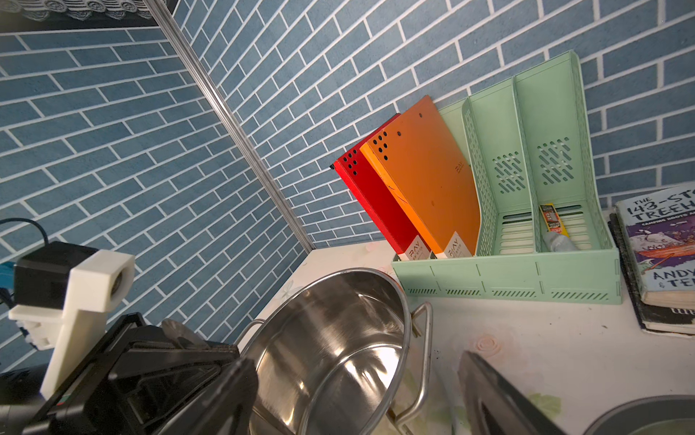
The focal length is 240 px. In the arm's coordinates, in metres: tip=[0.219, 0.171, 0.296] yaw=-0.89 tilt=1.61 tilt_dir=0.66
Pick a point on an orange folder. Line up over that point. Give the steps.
Orange folder: pixel (424, 176)
Spot straight below the gripper: below the picture
Error right in the picture ≈ 0.104 m
Error up in the picture ≈ 0.357 m
Picture right, in the arm's axes = (cos(yaw), sin(yaw)) = (cos(-0.89), sin(-0.89)) = (0.629, -0.777)
Picture up, in the arm's axes = (-sin(yaw), cos(yaw)) = (0.777, 0.629)
Move = error right × picture right + error up × picture up = 0.104 × (0.629, -0.777) + 0.357 × (0.777, 0.629) = (0.343, 0.144) m
Goal = tip + move = (0.219, 0.171) + (0.343, 0.144) = (0.562, 0.315) m
Length of the move = √(0.343² + 0.144²) = 0.372 m
Lined up before the move (within 0.02 m)? 0.372 ≥ 0.02, so no
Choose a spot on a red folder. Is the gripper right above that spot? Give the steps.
Red folder: pixel (375, 203)
Spot straight below the gripper: below the picture
Error right in the picture ≈ 0.009 m
Error up in the picture ≈ 0.354 m
Picture right, in the arm's axes = (cos(yaw), sin(yaw)) = (cos(-0.89), sin(-0.89)) = (0.629, -0.777)
Picture up, in the arm's axes = (-sin(yaw), cos(yaw)) = (0.777, 0.629)
Move = error right × picture right + error up × picture up = 0.009 × (0.629, -0.777) + 0.354 × (0.777, 0.629) = (0.281, 0.216) m
Goal = tip + move = (0.219, 0.171) + (0.281, 0.216) = (0.500, 0.387) m
Length of the move = √(0.281² + 0.216²) = 0.354 m
Lined up (within 0.02 m)? 0.354 ≥ 0.02, so no
